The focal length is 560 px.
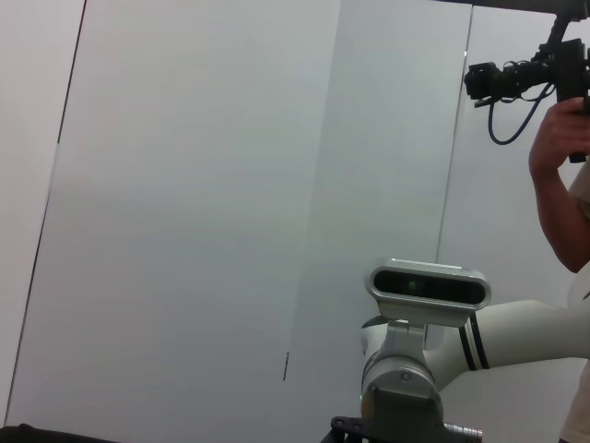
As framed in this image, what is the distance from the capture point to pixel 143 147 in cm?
89.9

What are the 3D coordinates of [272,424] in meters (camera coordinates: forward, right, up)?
(0.871, -0.025, -0.309)

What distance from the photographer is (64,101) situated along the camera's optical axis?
0.89 meters

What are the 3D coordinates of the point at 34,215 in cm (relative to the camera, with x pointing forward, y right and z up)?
(84.5, -37.9, 1.3)

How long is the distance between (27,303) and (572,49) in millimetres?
845

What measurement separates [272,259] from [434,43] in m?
0.47

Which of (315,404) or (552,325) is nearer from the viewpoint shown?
(552,325)

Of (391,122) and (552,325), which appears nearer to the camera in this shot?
(552,325)

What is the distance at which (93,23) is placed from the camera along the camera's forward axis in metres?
0.90

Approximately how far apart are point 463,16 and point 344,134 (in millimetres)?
312

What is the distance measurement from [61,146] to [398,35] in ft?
1.94

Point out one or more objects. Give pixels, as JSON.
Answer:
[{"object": "person", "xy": [562, 157]}]

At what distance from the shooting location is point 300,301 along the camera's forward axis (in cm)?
90.4

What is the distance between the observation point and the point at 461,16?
1.00 m

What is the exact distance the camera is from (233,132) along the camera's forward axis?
0.92 metres

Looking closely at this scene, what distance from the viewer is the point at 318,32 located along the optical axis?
957mm

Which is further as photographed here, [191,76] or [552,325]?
[191,76]

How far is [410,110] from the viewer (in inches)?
38.03
